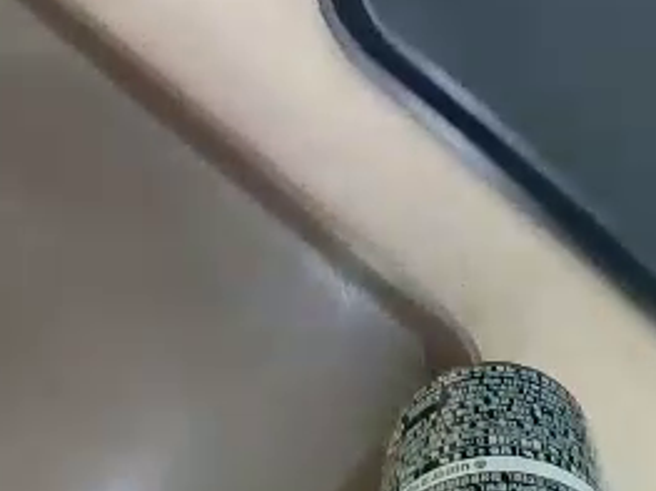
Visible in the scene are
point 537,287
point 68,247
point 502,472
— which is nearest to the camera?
point 502,472

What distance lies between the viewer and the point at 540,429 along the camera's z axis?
15.8 cm

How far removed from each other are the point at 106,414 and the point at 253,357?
0.241 ft

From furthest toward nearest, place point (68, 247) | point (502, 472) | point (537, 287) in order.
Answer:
point (68, 247) > point (537, 287) > point (502, 472)

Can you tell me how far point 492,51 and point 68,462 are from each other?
0.252m

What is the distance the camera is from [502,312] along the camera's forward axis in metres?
0.345

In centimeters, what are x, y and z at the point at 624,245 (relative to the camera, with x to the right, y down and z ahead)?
(11.3, -0.2, 33.1)

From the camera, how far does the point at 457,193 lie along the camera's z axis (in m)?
0.342

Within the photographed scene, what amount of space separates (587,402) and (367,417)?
0.293ft

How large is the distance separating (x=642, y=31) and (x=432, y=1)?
0.079 meters

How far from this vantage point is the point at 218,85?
35.3 centimetres

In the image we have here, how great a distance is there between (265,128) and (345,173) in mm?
36

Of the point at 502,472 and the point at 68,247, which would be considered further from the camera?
the point at 68,247

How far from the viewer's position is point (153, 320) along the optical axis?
369 mm

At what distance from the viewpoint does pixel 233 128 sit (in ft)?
1.161

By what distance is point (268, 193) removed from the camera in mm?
353

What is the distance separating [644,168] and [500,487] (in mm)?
223

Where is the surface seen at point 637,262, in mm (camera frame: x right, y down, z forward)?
(118, 5, 330)

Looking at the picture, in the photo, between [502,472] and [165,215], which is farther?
[165,215]

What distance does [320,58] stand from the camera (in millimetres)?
344

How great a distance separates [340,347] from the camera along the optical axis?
35.7 cm

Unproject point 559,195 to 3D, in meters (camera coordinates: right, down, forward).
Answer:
(0.087, -0.020, 0.332)

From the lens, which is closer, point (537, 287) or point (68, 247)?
point (537, 287)
